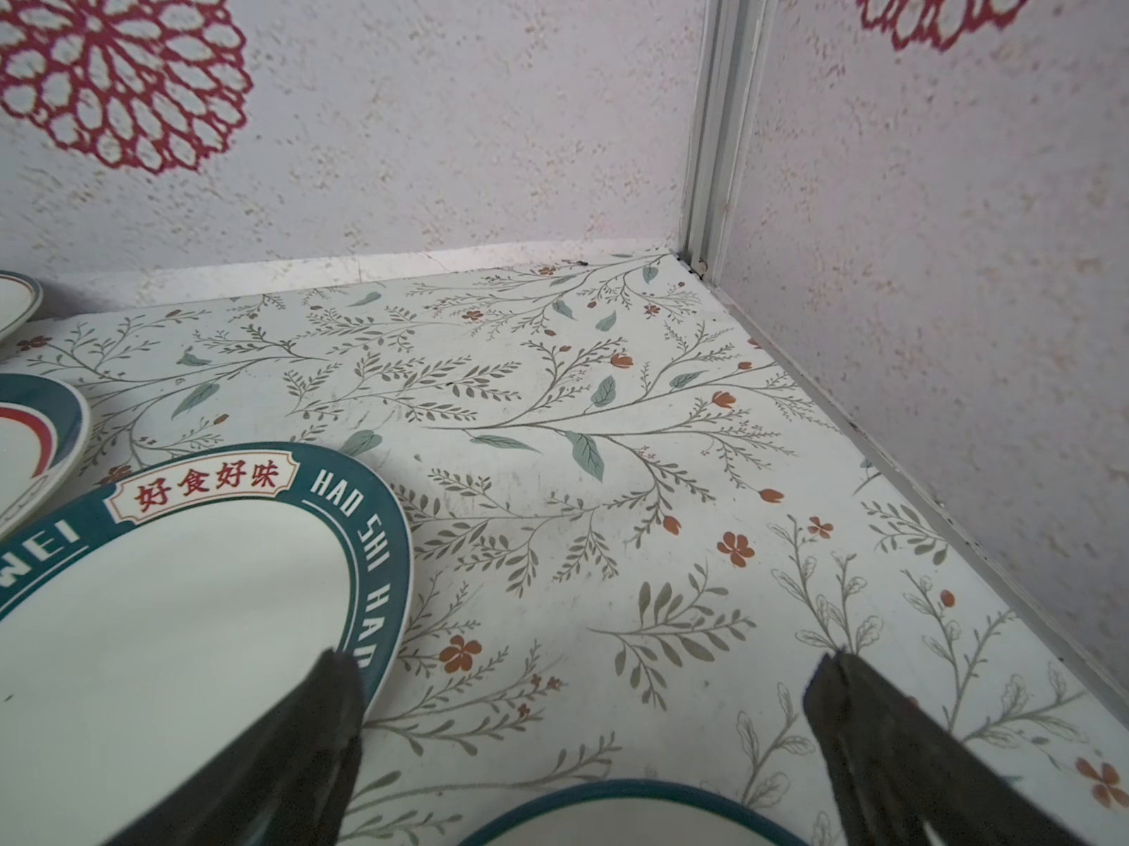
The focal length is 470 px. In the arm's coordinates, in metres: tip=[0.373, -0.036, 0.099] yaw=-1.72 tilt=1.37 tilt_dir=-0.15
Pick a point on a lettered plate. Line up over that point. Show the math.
Lettered plate: at (145, 618)
Spot straight below the gripper: (594, 798)
Error right in the image ≈ -0.178 m
Error up in the image ≈ 0.059 m
Image right, in the arm's axes = (cos(yaw), sin(yaw)) = (cos(-1.72), sin(-1.72)) = (-0.149, -0.989)
Image up, in the arm's axes = (-sin(yaw), cos(yaw)) = (0.989, -0.149)
Move = error right × image right + error up × image up = -0.178 × (-0.149, -0.989) + 0.059 × (0.989, -0.149) = (0.085, 0.167) m
New position = tip + move = (0.373, -0.036) + (0.085, 0.167) = (0.458, 0.131) m
Distance to move = √(0.085² + 0.167²) = 0.187 m
Lined up already (within 0.02 m)? 0.187 ≥ 0.02, so no
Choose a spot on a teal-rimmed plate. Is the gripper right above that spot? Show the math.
Teal-rimmed plate: at (634, 812)
Spot straight below the gripper: (594, 798)
Error right in the image ≈ 0.011 m
Error up in the image ≈ -0.002 m
Image right, in the arm's axes = (cos(yaw), sin(yaw)) = (cos(-1.72), sin(-1.72)) = (-0.149, -0.989)
Image up, in the arm's axes = (-sin(yaw), cos(yaw)) = (0.989, -0.149)
Move = error right × image right + error up × image up = 0.011 × (-0.149, -0.989) + (-0.002) × (0.989, -0.149) = (-0.004, -0.011) m
New position = tip + move = (0.373, -0.036) + (-0.004, -0.011) = (0.369, -0.047) m
Distance to move = √((-0.004)² + (-0.011)²) = 0.012 m
Lined up (within 0.02 m)? 0.012 < 0.02, so yes
